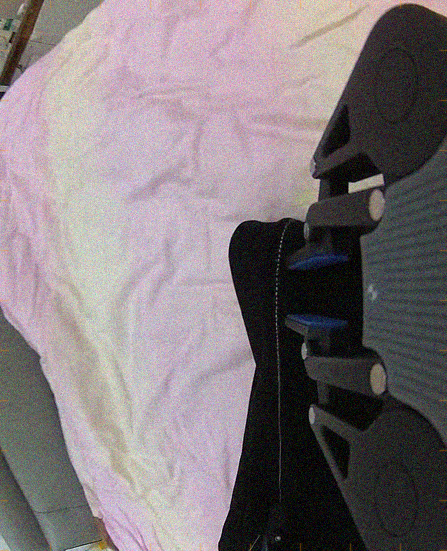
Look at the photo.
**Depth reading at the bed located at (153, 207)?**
13.2 inches

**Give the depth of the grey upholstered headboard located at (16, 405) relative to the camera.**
29.9 inches

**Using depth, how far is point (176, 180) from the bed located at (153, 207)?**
2.0 inches

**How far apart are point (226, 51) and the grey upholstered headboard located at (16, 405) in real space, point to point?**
44.0 inches

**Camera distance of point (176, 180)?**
11.9 inches

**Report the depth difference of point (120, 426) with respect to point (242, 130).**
7.7 inches

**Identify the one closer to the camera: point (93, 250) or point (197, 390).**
Point (197, 390)

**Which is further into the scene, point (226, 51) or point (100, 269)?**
Point (100, 269)

